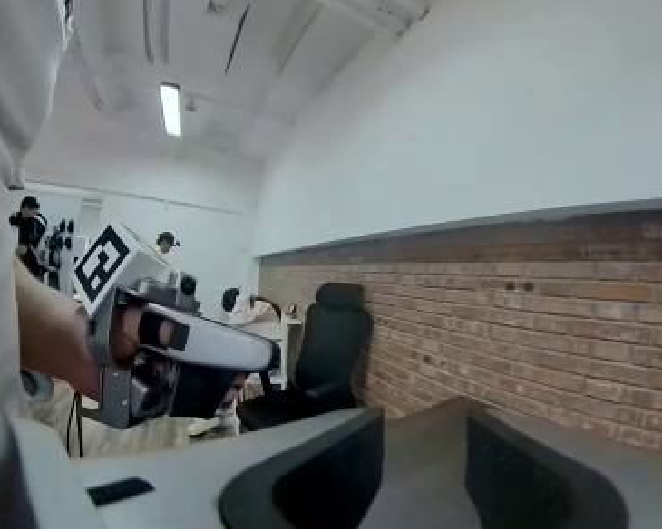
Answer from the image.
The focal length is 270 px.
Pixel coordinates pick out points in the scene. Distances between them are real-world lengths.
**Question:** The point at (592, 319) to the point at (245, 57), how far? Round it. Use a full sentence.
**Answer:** The distance of the point at (592, 319) from the point at (245, 57) is about 133 inches.

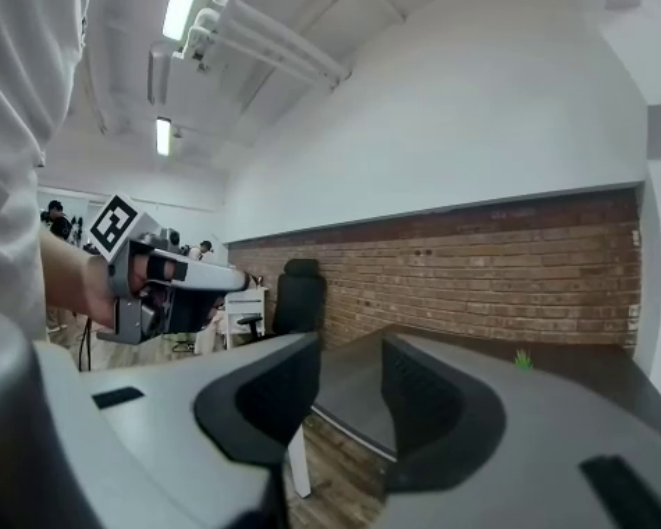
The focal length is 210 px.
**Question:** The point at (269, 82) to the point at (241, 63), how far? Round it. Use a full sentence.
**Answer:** The distance of the point at (269, 82) from the point at (241, 63) is about 16 inches.

